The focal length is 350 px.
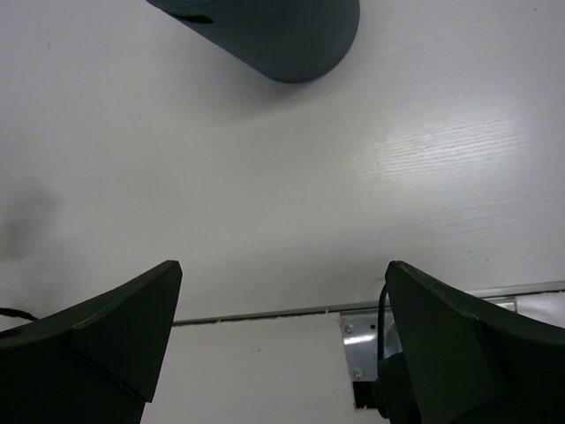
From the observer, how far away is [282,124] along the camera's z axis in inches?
18.13

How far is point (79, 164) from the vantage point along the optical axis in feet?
1.870

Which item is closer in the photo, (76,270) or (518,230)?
(518,230)

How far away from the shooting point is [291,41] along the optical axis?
318 millimetres

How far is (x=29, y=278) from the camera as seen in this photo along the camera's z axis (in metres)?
0.624

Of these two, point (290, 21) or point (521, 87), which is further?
point (521, 87)

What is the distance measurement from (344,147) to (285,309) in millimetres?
232

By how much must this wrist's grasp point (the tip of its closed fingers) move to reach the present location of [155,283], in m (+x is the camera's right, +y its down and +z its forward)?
(-0.043, 0.002, -0.029)

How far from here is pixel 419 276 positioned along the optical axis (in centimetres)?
12.0

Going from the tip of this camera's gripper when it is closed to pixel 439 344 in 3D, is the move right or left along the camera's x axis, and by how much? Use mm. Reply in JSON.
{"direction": "right", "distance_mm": 46}

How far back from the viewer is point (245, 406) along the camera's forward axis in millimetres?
507

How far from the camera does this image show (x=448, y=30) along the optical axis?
0.393m

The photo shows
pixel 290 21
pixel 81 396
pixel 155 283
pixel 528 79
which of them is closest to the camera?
pixel 81 396

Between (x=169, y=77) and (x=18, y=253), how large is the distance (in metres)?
0.436

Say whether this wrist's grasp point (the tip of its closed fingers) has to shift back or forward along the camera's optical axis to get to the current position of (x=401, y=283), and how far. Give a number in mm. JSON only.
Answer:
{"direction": "back", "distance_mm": 19}

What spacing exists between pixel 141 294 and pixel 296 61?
32.6 cm

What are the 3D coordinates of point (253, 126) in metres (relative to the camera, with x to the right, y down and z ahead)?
(-0.048, -0.122, 0.473)

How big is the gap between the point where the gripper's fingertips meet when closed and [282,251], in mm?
326

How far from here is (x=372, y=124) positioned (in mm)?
427

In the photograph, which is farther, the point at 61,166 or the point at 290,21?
the point at 61,166

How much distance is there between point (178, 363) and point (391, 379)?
14.32 inches

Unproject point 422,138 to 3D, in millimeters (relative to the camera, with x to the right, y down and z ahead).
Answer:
(158, -92, 410)

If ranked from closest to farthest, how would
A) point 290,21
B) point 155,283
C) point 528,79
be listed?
point 155,283 < point 290,21 < point 528,79

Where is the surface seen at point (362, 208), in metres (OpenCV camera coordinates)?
(0.092, -0.009, 0.437)

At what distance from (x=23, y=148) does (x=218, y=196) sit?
0.394 metres

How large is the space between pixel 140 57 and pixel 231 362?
0.475m

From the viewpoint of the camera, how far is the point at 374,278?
1.441 feet
